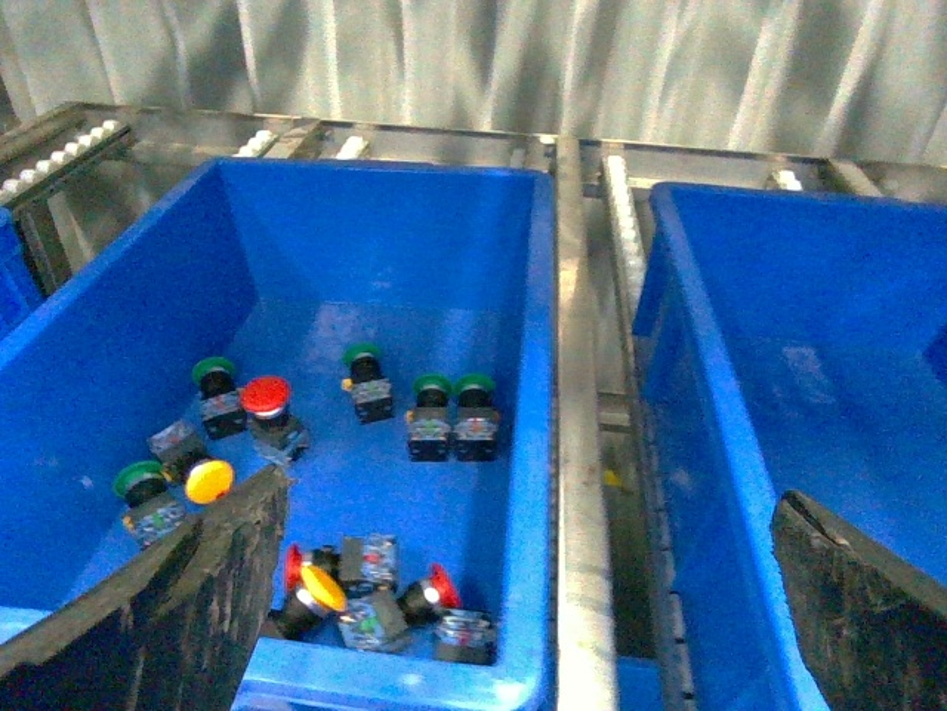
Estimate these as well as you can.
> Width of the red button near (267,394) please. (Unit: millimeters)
41 mm, roughly.
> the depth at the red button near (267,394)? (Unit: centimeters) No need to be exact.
Approximately 51 cm.
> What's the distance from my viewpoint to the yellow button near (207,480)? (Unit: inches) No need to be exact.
Looks like 19 in.
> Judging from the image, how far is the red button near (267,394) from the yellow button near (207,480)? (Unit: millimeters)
~85 mm
